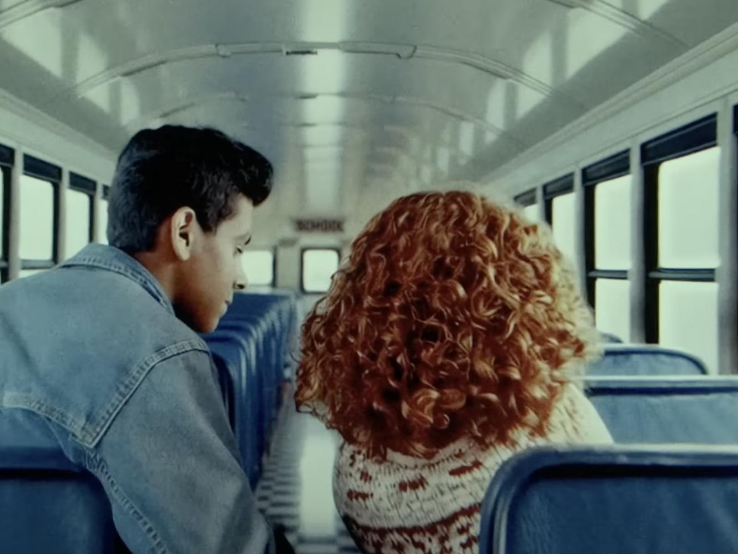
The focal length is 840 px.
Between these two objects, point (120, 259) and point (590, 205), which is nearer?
point (120, 259)

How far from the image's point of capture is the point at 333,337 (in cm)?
142

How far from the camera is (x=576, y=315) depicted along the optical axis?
146 centimetres

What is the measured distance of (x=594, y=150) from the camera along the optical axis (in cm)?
534

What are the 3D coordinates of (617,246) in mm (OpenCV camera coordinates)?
(1564, -196, 5537)

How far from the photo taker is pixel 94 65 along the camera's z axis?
13.7 feet

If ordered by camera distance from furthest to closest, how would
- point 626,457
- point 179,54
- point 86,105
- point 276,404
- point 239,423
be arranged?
point 276,404
point 86,105
point 179,54
point 239,423
point 626,457

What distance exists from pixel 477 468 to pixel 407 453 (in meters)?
0.11

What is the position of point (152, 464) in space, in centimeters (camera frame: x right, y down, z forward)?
(-28, 24, 107)

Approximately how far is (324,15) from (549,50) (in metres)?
1.05

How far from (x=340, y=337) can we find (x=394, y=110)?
4.69m

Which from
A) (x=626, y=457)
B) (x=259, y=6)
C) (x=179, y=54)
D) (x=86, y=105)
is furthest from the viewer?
(x=86, y=105)

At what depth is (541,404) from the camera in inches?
51.5

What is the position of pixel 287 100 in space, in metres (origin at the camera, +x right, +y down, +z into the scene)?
(-0.54, -1.17, 5.57)

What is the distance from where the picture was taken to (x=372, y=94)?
5465 millimetres

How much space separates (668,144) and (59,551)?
3855 mm

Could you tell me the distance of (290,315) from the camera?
28.4ft

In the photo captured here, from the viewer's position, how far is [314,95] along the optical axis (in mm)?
5454

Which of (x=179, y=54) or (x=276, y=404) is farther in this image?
(x=276, y=404)

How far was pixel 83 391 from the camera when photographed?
43.7 inches

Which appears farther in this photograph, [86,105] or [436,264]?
[86,105]

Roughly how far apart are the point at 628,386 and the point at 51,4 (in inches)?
99.1

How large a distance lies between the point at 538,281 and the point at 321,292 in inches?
611
